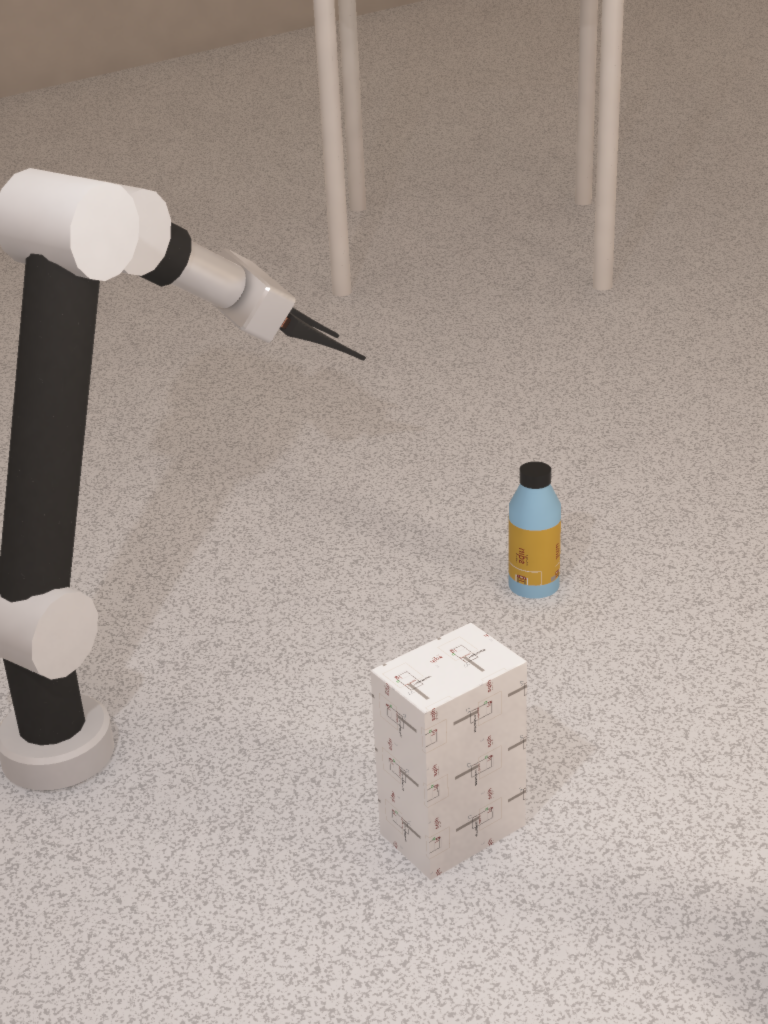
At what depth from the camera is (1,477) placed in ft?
5.382

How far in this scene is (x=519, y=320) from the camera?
77.54 inches

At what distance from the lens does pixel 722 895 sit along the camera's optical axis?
1.038 metres

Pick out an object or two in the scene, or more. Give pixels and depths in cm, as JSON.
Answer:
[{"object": "bottle", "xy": [534, 534], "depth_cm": 134.3}]

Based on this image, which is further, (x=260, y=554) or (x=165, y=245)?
(x=260, y=554)

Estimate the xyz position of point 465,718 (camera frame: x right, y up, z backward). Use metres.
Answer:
(0.058, -0.147, -1.012)

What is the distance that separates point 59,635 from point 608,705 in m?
0.471

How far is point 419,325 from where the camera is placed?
1970 millimetres

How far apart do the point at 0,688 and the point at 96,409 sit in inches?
22.48

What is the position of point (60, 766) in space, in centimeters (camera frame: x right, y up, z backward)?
(-26.3, -20.7, -115.4)

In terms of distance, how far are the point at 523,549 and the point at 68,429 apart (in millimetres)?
474

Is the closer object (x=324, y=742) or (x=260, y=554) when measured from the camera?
(x=324, y=742)

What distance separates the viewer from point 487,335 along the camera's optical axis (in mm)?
1930

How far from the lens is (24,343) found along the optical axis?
1062mm

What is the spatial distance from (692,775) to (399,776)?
10.28 inches

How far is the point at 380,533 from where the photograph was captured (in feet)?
4.911

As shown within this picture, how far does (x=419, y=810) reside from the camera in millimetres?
1039
